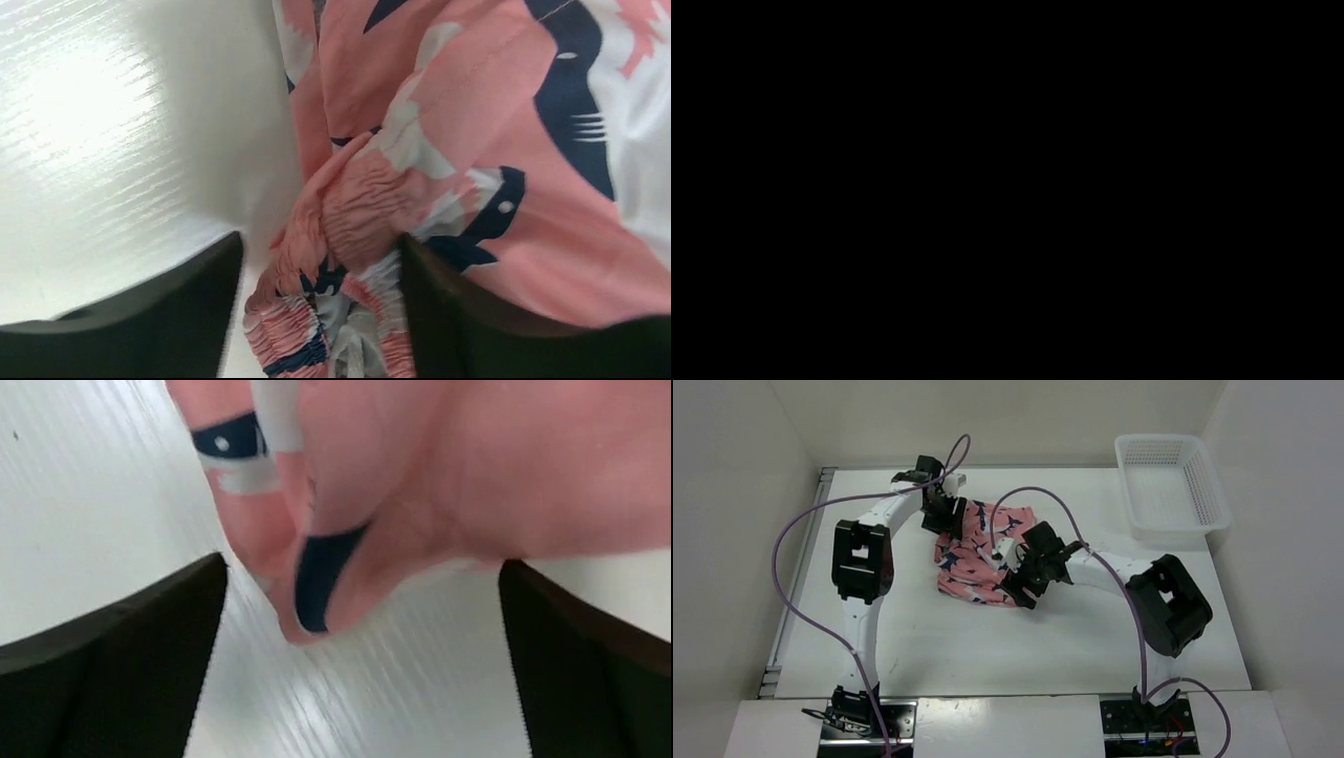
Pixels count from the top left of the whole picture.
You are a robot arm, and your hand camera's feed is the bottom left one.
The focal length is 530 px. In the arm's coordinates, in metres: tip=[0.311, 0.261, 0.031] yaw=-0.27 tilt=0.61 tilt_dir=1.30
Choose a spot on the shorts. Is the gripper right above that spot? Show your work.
Shorts: pixel (331, 571)
Where the gripper would land: (359, 559)
Offset right in the picture ≈ -0.009 m
Offset up in the picture ≈ -0.002 m
Picture right, in the arm's axes = (cos(yaw), sin(yaw)) = (cos(-0.27), sin(-0.27)) = (0.964, -0.267)
Picture up, in the arm's axes = (-sin(yaw), cos(yaw)) = (0.267, 0.964)
Move = offset right · picture right + offset up · picture up = -0.009 · (0.964, -0.267) + (-0.002) · (0.267, 0.964) = (-0.009, 0.000) m
Target = tip + move = (0.311, 0.261) + (-0.009, 0.000) = (0.302, 0.261) m
Distance to move = √((-0.009)² + 0.000²) = 0.009 m
Lined up (within 0.02 m)? 0.009 < 0.02, so yes
